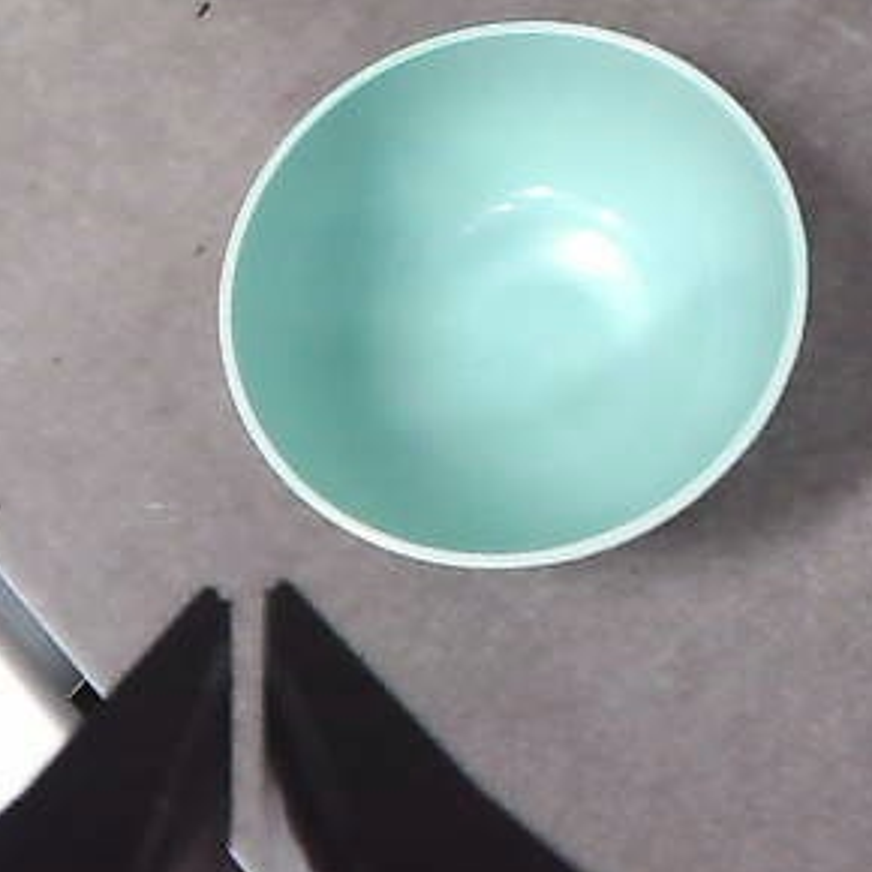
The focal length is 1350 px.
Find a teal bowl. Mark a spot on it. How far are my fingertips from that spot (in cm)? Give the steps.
Where the fingertips would meet: pixel (251, 631), depth ~ 12.3 cm
Teal bowl: pixel (512, 266), depth ~ 33.6 cm
Ahead = object depth - fingertip depth = 33.6 - 12.3 = 21.3 cm
Right of the fingertips ~ 6.6 cm
Down from the fingertips ~ -3.9 cm
Distance = sqrt(ahead**2 + right**2 + down**2) = sqrt(21.3**2 + 6.6**2 + (-3.9)**2) = 22.6 cm
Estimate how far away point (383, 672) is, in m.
0.315
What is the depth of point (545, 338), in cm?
32.8
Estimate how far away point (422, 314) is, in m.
0.338
